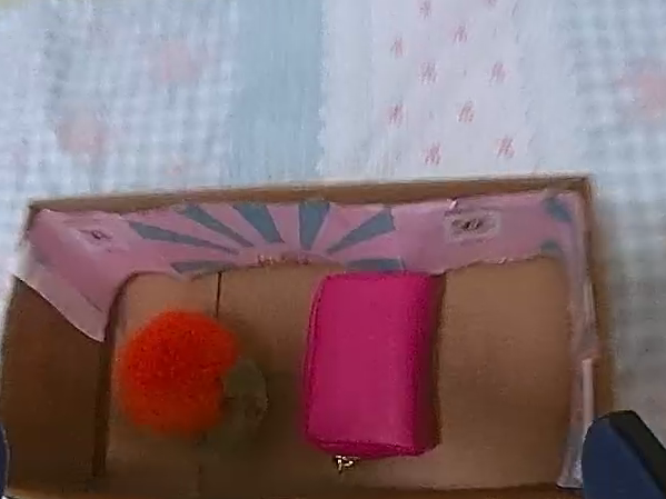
Input: If the fingers spread to 0.032 m, is the magenta pouch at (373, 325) too wide for them? Reply YES or NO.
Output: YES
Input: As the image shows it, is the cardboard box at (520, 355) left or right of the pompom?
Output: Right
Input: Relative position in the image: is the cardboard box at (520, 355) right or left of the magenta pouch?
Output: Right
